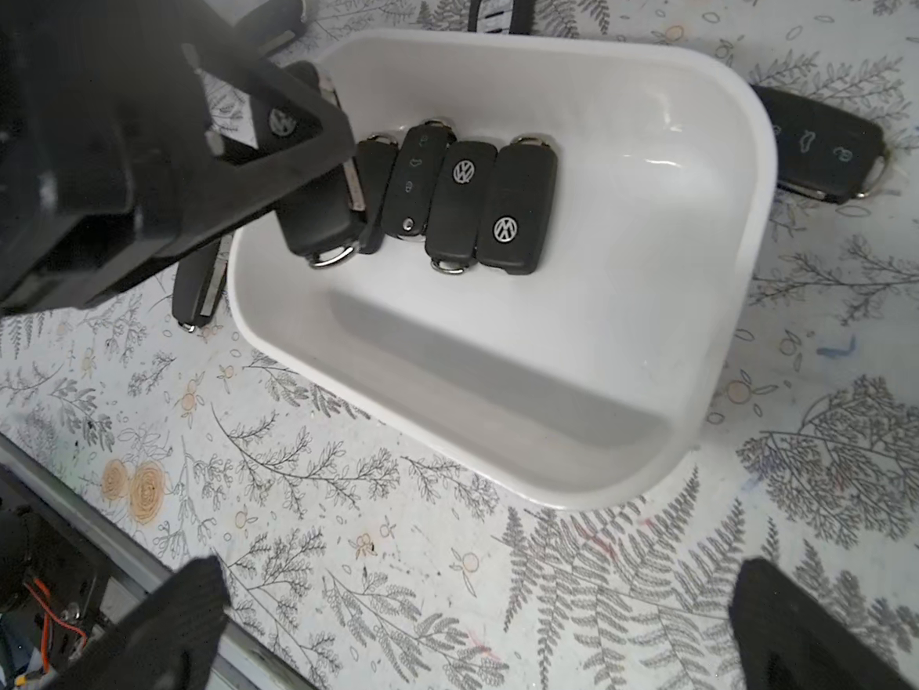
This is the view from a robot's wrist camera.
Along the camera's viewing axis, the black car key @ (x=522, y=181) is 26.8 cm out.
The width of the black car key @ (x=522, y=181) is 3.5 cm.
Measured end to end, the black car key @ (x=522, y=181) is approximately 6.7 cm.
